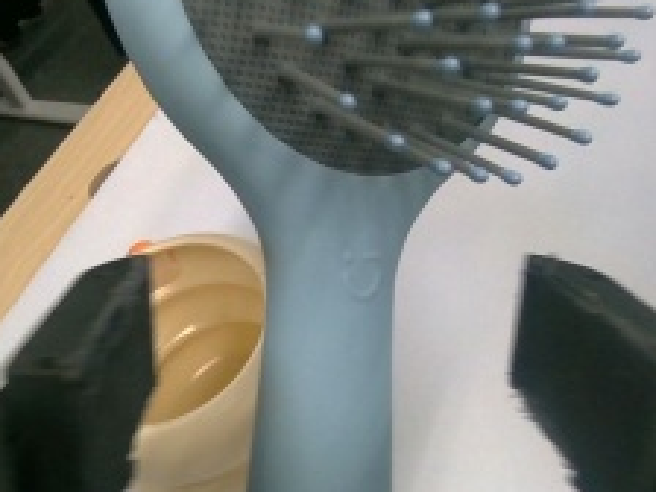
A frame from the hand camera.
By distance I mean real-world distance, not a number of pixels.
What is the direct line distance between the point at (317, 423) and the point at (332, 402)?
0.5 cm
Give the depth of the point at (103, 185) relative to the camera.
44.7 cm
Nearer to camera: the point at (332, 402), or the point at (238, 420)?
the point at (332, 402)
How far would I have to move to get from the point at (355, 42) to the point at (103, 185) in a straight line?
37.9 cm
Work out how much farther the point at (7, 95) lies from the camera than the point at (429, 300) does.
144.3 cm
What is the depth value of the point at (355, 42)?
10.7 cm
